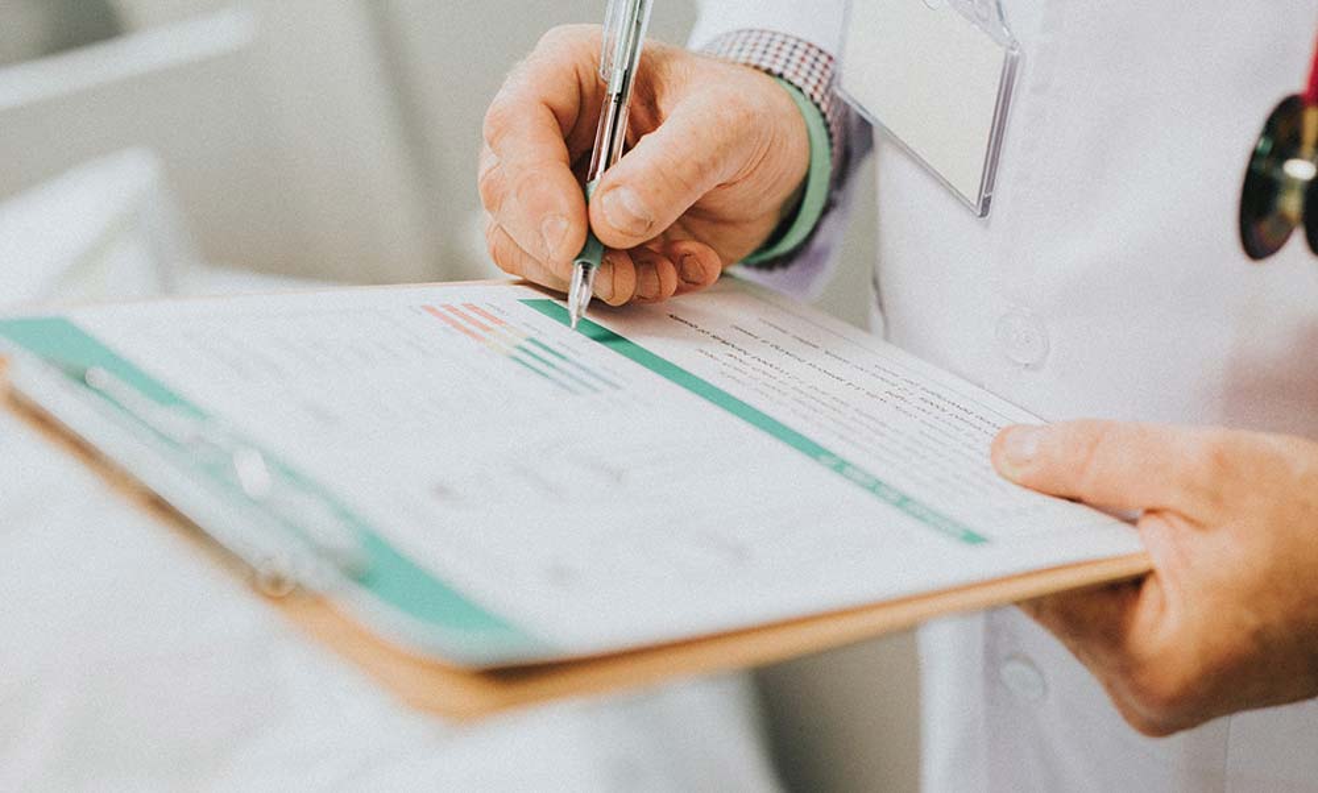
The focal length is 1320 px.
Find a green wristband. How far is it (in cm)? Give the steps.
Pixel: (811, 183)
Opposite edges: (787, 253), (817, 107)
Apparent span = sqrt((817 - 787)^2 + (253 - 107)^2) = 149 px
Actual span: about 5.9 cm
Distance from the camera = focal length * actual span / apparent span = 1320 * 5.9 / 149 = 52.3 cm
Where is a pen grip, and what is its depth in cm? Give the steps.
Pixel: (591, 240)
Opposite edges: (589, 266), (591, 182)
Apparent span = sqrt((591 - 589)^2 + (266 - 182)^2) = 84 px
Actual span: about 2.8 cm
Distance from the camera = focal length * actual span / apparent span = 1320 * 2.8 / 84 = 44.0 cm
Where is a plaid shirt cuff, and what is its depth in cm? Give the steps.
Pixel: (808, 83)
Opposite edges: (771, 30), (813, 244)
Apparent span = sqrt((813 - 771)^2 + (244 - 30)^2) = 218 px
Actual span: about 8.5 cm
Distance from the camera = focal length * actual span / apparent span = 1320 * 8.5 / 218 = 51.5 cm
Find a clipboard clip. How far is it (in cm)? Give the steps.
Pixel: (244, 485)
Opposite edges: (23, 356), (357, 577)
Apparent span = sqrt((357 - 23)^2 + (577 - 356)^2) = 400 px
Actual span: about 9.1 cm
Distance from the camera = focal length * actual span / apparent span = 1320 * 9.1 / 400 = 30.0 cm
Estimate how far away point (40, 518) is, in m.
0.643
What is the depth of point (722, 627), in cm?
28.3
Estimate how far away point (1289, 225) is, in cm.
36.3
